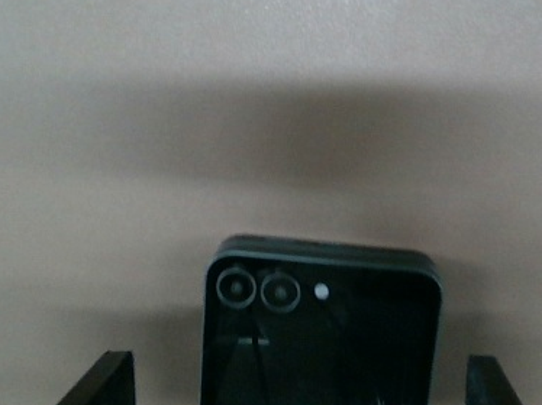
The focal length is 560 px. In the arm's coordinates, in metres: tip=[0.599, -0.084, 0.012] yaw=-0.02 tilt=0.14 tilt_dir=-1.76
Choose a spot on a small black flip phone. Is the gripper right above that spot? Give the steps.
Small black flip phone: at (318, 381)
Going straight down, the gripper lands at: (302, 365)
Error right in the image ≈ 0.005 m
Error up in the image ≈ -0.005 m
Image right, in the arm's axes = (cos(yaw), sin(yaw)) = (cos(-0.02), sin(-0.02)) = (1.000, -0.020)
Image up, in the arm's axes = (-sin(yaw), cos(yaw)) = (0.020, 1.000)
Move = error right × image right + error up × image up = 0.005 × (1.000, -0.020) + (-0.005) × (0.020, 1.000) = (0.005, -0.005) m
Goal = tip + move = (0.599, -0.084) + (0.005, -0.005) = (0.604, -0.089) m
Length of the move = √(0.005² + (-0.005)²) = 0.007 m
Lined up (within 0.02 m)? 0.007 < 0.02, so yes
